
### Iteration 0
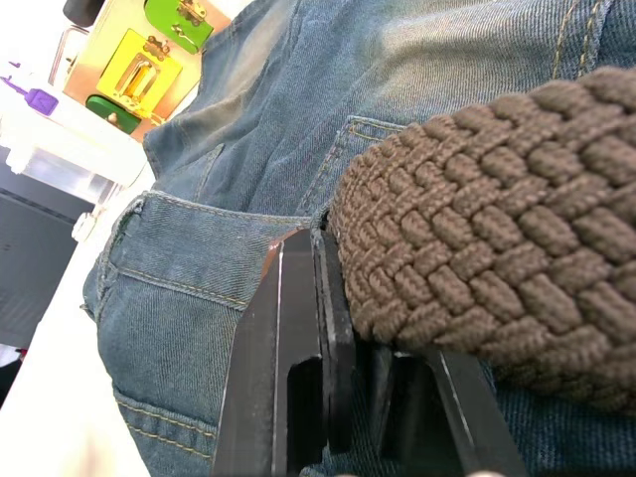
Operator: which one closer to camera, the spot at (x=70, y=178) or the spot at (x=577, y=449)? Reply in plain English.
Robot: The spot at (x=577, y=449) is closest.

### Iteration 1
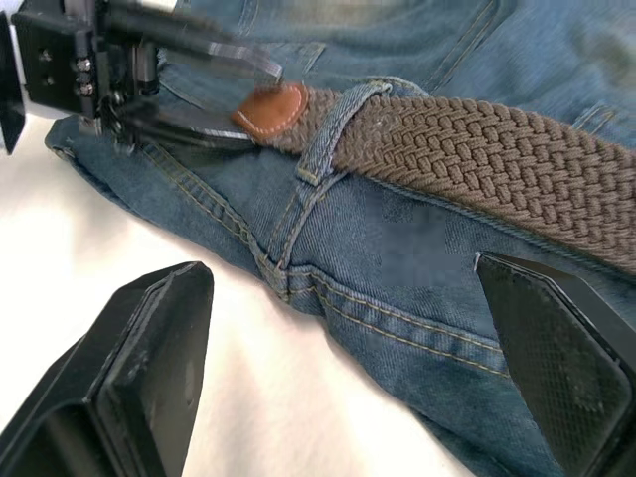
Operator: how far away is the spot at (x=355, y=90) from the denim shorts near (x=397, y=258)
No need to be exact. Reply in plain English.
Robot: Roughly 77 millimeters in a straight line.
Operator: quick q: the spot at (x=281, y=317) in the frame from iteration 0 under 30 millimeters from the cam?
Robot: no
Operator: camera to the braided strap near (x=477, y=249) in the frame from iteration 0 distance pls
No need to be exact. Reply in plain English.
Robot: 56 millimeters from the camera.

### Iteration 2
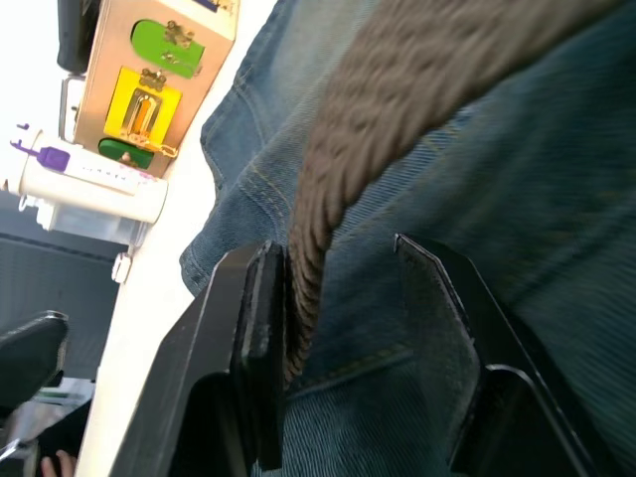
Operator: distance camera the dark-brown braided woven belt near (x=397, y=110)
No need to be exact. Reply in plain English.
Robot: That's 59 millimeters.
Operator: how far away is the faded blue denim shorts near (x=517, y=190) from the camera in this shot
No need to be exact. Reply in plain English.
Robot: It's roughly 87 millimeters from the lens.
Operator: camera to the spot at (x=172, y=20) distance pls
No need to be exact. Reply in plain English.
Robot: Approximately 425 millimeters.
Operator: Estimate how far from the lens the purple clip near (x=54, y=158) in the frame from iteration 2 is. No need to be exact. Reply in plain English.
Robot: Looks like 480 millimeters.

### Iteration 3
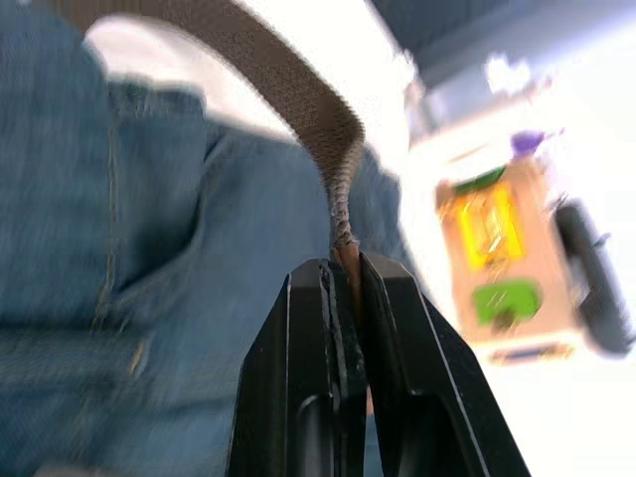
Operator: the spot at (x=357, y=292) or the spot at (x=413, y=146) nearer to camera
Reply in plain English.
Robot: the spot at (x=357, y=292)
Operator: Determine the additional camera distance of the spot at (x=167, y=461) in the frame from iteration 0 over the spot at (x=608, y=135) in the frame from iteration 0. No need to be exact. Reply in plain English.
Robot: The gap is 64 millimeters.
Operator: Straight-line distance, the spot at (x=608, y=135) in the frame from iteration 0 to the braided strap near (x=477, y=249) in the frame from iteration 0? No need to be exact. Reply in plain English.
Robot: That's roughly 23 millimeters.
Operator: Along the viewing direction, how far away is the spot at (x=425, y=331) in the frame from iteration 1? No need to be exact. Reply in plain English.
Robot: About 139 millimeters.
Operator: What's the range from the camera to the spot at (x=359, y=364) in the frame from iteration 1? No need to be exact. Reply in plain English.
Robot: Somewhere near 154 millimeters.
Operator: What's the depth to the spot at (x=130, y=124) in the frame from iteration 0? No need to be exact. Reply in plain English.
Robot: The camera is 576 millimeters from the spot at (x=130, y=124) in the frame from iteration 0.
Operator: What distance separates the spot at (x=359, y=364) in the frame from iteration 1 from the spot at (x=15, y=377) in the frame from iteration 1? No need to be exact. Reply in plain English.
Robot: They're about 176 millimeters apart.
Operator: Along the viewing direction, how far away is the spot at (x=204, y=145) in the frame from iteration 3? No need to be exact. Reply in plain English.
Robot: 207 millimeters.
